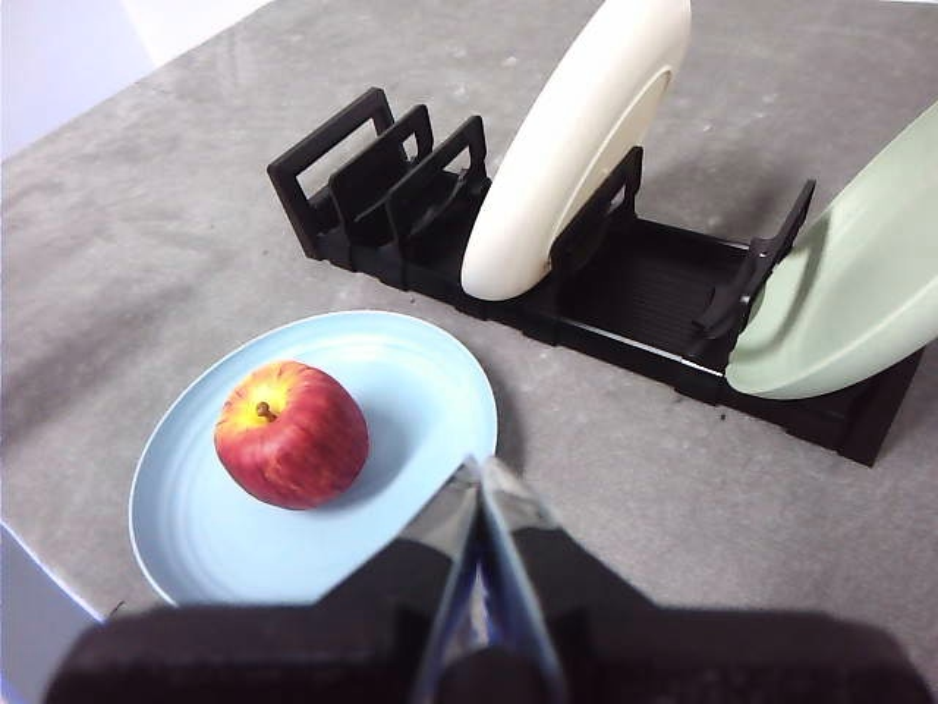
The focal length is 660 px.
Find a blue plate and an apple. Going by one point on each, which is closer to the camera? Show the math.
Blue plate: pixel (210, 543), depth ≈ 34.7 cm
Apple: pixel (290, 431), depth ≈ 31.0 cm
Comparison: 31.0 < 34.7
Answer: apple
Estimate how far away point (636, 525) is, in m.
0.324
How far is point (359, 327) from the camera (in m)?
0.422
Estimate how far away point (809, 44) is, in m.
0.600
